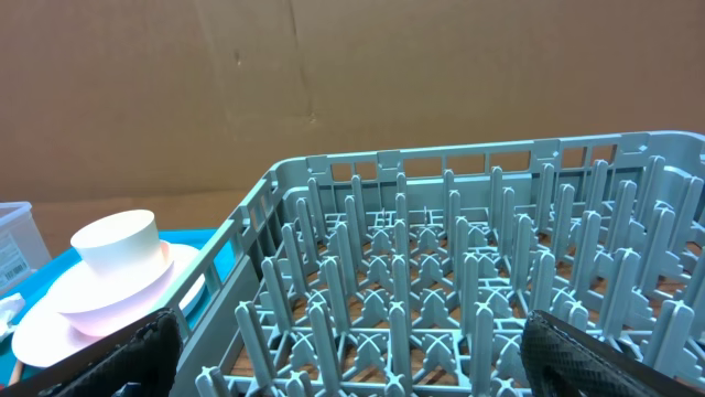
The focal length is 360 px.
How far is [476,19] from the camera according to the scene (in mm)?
486

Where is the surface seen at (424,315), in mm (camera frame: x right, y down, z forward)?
(64, 102, 305)

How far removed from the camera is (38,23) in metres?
0.583

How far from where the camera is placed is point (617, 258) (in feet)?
0.857

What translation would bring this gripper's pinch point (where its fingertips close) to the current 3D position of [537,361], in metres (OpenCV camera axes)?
(0.046, 0.006, -0.007)

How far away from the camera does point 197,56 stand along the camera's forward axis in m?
0.566

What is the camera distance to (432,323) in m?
0.308

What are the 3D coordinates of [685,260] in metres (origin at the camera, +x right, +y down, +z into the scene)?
(0.307, 0.058, 0.324)

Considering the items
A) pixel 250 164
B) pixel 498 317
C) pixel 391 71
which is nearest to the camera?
pixel 498 317

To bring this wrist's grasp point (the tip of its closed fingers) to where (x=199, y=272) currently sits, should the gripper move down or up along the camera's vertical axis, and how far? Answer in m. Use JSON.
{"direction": "down", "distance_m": 0.025}

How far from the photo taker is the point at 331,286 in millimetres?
300

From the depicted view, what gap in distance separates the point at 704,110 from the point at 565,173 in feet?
0.955

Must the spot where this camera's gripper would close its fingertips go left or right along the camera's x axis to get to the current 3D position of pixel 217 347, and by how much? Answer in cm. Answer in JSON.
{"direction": "left", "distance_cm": 10.7}

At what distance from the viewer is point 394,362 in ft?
0.797

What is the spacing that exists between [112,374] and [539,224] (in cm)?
43.1

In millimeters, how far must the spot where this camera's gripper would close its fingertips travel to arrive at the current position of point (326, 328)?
154

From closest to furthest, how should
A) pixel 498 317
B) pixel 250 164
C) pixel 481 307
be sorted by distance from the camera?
pixel 481 307, pixel 498 317, pixel 250 164

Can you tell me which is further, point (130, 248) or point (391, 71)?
point (391, 71)

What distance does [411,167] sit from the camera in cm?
57.7

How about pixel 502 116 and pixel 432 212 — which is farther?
pixel 502 116

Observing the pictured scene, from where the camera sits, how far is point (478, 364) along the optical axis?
22.6cm

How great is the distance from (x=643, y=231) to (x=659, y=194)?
0.144 feet

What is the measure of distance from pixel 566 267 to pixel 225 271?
0.355m

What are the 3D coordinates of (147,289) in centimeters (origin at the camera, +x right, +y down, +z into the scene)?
(-19.5, 8.9, 34.1)

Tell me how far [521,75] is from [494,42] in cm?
6.2

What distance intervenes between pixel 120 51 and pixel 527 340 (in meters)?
0.702

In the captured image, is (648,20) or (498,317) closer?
(498,317)
